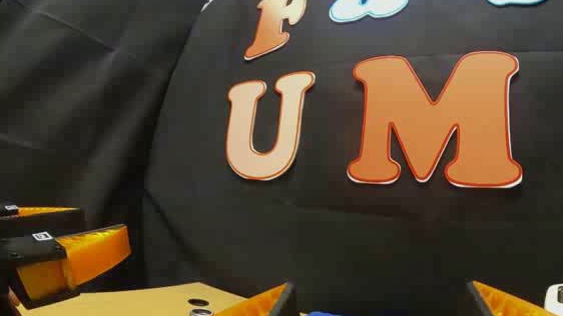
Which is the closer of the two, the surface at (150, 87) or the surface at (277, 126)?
surface at (277, 126)
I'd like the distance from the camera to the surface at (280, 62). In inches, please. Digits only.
37.9
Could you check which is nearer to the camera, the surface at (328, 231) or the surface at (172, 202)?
surface at (328, 231)
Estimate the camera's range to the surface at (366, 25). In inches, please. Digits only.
31.7
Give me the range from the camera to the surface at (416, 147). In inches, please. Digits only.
25.0
